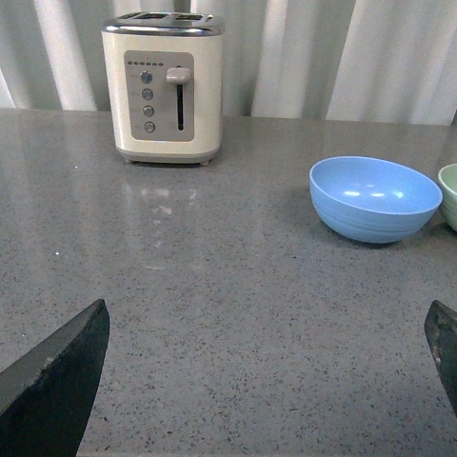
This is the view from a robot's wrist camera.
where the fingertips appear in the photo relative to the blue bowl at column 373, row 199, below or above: below
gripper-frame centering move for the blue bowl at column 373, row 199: right by 6.4in, down by 4.6in
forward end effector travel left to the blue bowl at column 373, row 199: 12.9in
